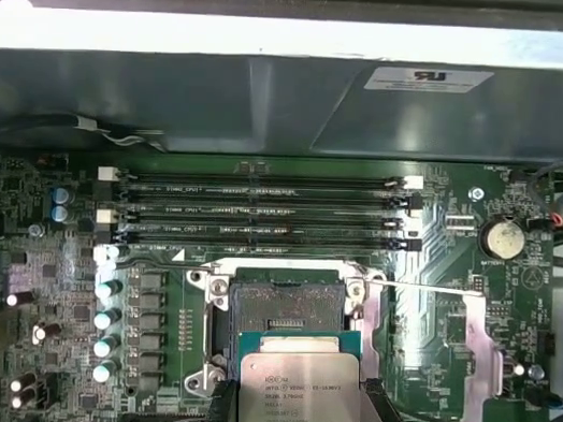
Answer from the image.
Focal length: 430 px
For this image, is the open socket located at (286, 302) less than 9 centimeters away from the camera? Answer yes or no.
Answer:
No.
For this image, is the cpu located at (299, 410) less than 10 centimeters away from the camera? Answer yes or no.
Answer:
No.
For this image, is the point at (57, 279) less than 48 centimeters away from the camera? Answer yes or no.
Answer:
Yes.
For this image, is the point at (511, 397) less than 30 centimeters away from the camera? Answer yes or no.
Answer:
Yes.
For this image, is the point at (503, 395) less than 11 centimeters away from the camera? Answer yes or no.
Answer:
No.
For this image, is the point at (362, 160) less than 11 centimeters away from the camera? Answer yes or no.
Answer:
No.
